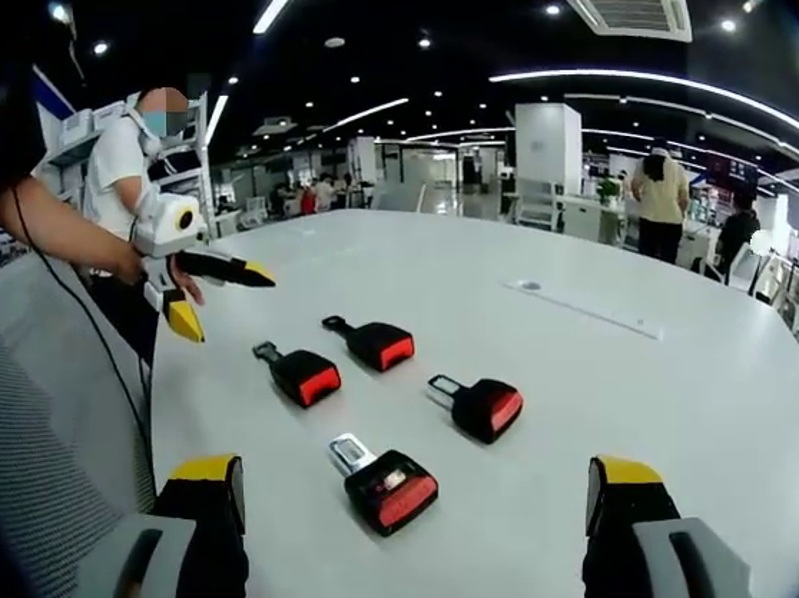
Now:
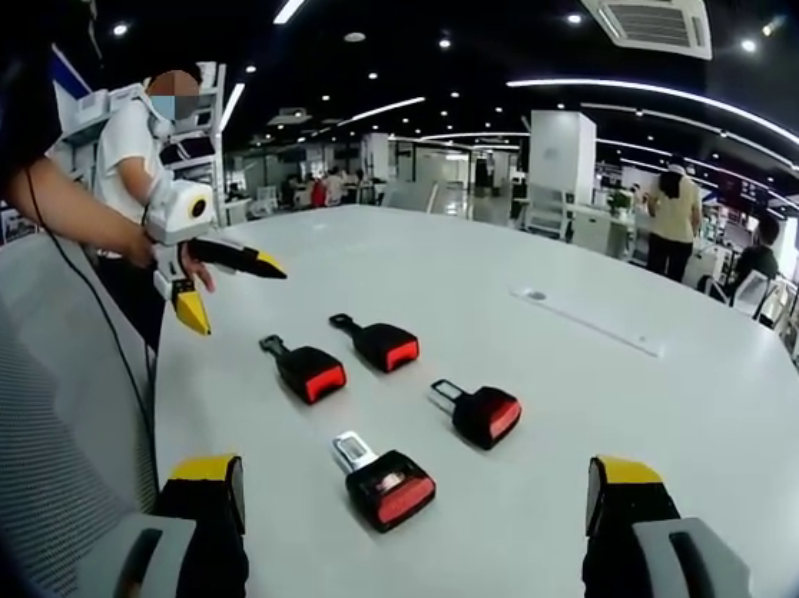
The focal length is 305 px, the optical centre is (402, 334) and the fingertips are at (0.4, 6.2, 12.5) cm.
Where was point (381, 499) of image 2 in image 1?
[382, 502]
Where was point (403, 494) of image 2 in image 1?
[404, 495]
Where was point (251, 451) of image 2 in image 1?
[250, 453]
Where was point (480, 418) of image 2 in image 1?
[481, 411]
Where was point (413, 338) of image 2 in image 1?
[407, 335]
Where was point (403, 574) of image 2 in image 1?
[405, 575]
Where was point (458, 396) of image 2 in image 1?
[456, 391]
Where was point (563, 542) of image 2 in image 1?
[563, 536]
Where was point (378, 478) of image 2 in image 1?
[378, 479]
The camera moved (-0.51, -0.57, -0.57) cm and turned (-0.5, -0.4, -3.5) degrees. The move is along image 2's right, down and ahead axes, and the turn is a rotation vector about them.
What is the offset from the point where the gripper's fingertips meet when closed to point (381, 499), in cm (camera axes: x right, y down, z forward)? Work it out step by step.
In image 1: (382, 502)
Lens distortion: too large to triangulate
Depth ≈ 17.7 cm
Right of the camera ≈ -1.4 cm
Down from the camera ≈ 10.8 cm
From the fingertips = (right, down, depth) - fingertips = (-1.4, 10.8, 17.7) - (0.4, 6.2, 12.5) = (-1.8, 4.6, 5.2) cm
Is that point where the fingertips would close? no
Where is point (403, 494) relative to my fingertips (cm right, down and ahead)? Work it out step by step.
In image 1: (404, 495)
Lens distortion: too large to triangulate
Depth ≈ 18.3 cm
Right of the camera ≈ 0.0 cm
Down from the camera ≈ 10.7 cm
From the fingertips = (right, down, depth) - fingertips = (0.0, 10.7, 18.3) - (0.4, 6.2, 12.5) = (-0.4, 4.5, 5.8) cm
Is that point where the fingertips would close? no
